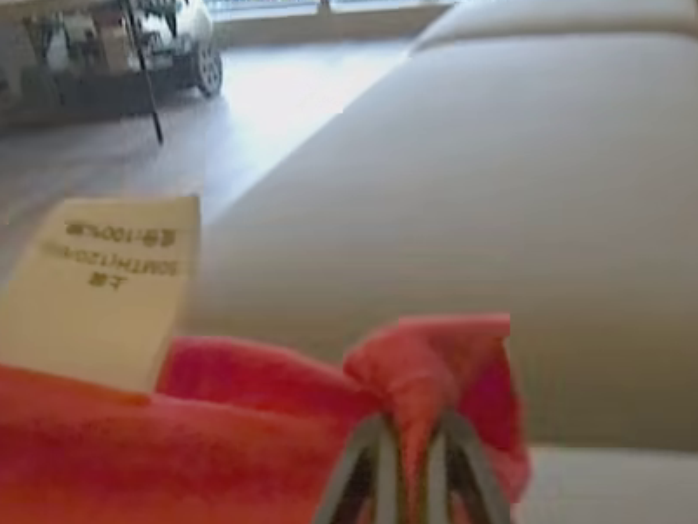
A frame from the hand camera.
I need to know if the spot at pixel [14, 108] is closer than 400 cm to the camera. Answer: Yep
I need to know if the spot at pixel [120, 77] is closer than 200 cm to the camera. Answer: Nope
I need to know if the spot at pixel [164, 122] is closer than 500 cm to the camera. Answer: Yep
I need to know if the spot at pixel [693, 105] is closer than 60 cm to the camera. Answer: Nope
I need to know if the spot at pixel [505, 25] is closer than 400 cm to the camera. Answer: Yep
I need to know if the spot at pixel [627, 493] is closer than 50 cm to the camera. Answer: Yep
